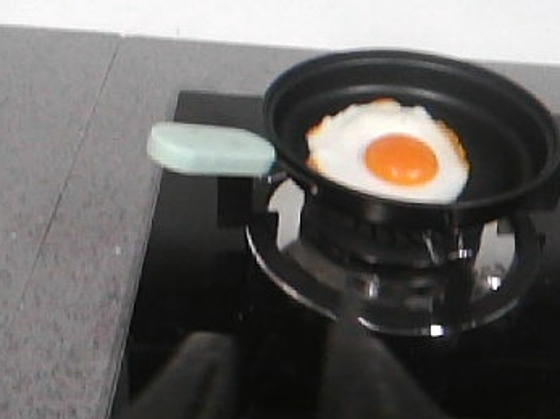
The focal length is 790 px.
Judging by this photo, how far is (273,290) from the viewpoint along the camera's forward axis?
448 millimetres

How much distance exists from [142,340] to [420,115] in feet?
0.669

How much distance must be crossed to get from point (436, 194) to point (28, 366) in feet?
0.737

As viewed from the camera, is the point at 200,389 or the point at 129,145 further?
the point at 129,145

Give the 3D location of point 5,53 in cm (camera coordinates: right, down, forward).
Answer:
(-22.7, -12.9, 66.4)

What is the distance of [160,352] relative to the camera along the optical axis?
15.97 inches

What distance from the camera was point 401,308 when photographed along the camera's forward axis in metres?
0.426

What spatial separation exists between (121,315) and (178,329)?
0.033 m

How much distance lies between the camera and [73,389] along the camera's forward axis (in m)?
0.386

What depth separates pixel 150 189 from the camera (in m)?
0.523

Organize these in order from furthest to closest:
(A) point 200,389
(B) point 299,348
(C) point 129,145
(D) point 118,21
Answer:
(D) point 118,21 → (C) point 129,145 → (B) point 299,348 → (A) point 200,389

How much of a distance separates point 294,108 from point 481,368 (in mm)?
185

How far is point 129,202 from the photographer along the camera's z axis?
510 mm

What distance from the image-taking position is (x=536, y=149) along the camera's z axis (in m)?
0.443

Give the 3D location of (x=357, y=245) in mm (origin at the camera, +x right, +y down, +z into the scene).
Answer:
(43, 20, 438)

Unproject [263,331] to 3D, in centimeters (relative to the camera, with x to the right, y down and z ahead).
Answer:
(-0.9, 6.5, 42.2)

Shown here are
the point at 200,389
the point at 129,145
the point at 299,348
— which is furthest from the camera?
the point at 129,145

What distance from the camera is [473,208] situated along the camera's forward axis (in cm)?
37.7

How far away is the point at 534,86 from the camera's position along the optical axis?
0.688 m

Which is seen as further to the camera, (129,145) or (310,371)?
(129,145)

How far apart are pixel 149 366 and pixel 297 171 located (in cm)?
12.4

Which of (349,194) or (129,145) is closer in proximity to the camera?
(349,194)

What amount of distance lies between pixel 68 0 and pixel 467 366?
47.6 centimetres
